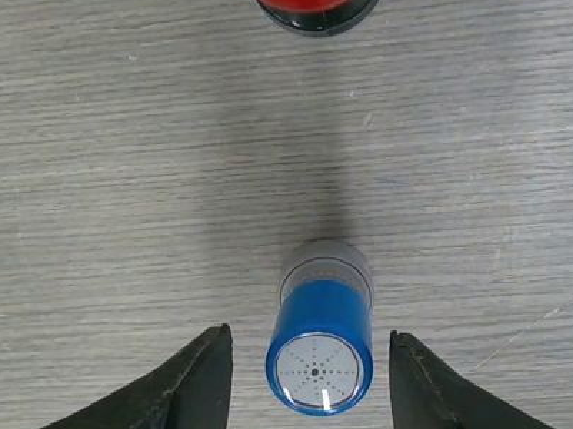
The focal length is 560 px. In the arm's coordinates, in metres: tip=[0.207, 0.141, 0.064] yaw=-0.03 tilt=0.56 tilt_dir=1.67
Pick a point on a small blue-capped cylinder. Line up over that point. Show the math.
Small blue-capped cylinder: at (317, 359)
Spot straight below the gripper: (308, 347)
Offset right in the image ≈ 0.003 m
Offset up in the image ≈ 0.002 m
Image right, in the arm's axes = (cos(yaw), sin(yaw)) = (cos(-0.03), sin(-0.03)) = (1.000, -0.030)
Image up, in the arm's axes = (-sin(yaw), cos(yaw)) = (0.030, 1.000)
Move = offset right × image right + offset up × image up = 0.003 × (1.000, -0.030) + 0.002 × (0.030, 1.000) = (0.003, 0.002) m
New position = tip + move = (0.207, 0.141) + (0.003, 0.002) = (0.210, 0.143) m
Distance to move = √(0.003² + 0.002²) = 0.004 m
Lined up before the move (within 0.02 m)? 0.004 < 0.02, so yes
